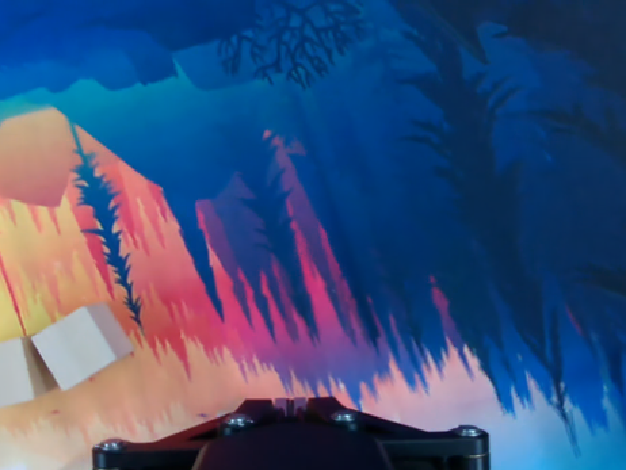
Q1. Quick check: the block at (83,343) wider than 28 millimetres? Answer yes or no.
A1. yes

